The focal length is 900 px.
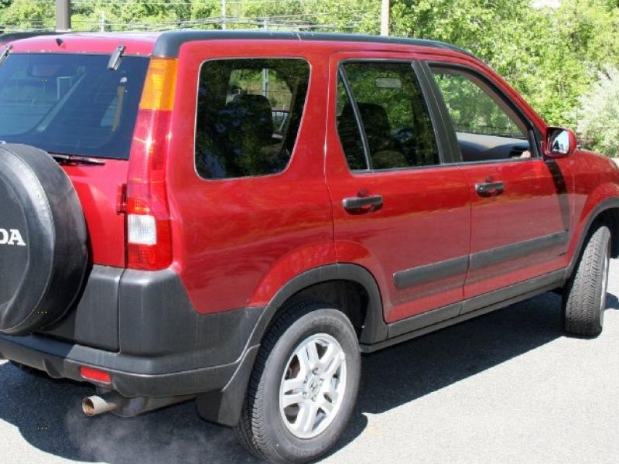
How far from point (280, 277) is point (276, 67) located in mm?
964

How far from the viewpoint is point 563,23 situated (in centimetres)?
5321

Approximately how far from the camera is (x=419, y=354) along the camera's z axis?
5963mm

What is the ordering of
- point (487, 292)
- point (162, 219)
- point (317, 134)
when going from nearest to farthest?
point (162, 219) → point (317, 134) → point (487, 292)

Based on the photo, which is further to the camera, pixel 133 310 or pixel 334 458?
pixel 334 458

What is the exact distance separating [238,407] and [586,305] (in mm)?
3283

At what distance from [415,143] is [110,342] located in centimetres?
205

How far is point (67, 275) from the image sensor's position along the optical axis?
347 centimetres

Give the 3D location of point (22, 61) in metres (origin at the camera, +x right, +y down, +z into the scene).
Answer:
(-1.35, -0.81, 4.20)

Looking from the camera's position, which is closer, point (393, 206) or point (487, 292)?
point (393, 206)

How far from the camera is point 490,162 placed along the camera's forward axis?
5.21 meters

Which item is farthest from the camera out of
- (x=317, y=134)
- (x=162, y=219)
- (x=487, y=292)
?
(x=487, y=292)

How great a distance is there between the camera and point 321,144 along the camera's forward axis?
13.5 ft

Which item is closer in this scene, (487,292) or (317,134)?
(317,134)

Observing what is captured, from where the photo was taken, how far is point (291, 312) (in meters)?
4.03

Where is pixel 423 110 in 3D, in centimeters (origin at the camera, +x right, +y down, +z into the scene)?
(61, -65, 486)

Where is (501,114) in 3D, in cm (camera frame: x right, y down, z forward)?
(118, -72, 557)

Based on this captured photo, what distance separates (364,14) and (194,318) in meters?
29.9

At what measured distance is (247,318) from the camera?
3.76 meters

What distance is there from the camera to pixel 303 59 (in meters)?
4.16

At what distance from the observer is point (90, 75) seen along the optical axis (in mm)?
3852

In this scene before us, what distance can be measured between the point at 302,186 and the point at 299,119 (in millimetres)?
326

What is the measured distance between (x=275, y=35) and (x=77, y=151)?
41.6 inches
